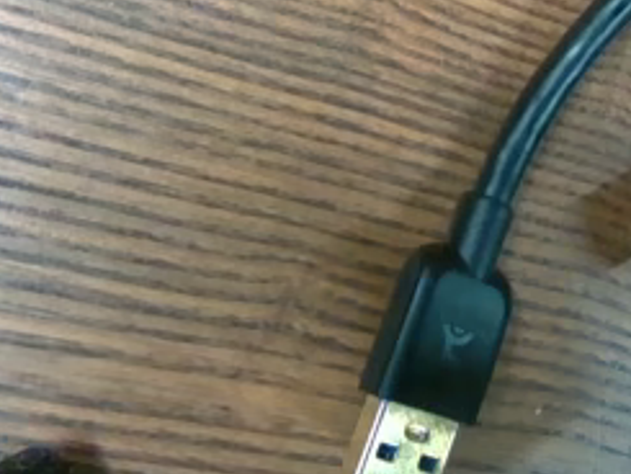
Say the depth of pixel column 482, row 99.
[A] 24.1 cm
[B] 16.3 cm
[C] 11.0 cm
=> [C] 11.0 cm
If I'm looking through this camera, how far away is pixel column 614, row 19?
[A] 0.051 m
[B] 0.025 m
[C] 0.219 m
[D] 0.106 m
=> [D] 0.106 m
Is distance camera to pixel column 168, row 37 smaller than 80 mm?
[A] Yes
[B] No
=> [B] No
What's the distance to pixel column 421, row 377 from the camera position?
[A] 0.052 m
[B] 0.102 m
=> [B] 0.102 m
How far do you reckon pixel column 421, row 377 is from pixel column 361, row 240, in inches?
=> 0.8 in
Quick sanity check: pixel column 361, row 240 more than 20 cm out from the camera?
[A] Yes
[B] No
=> [B] No
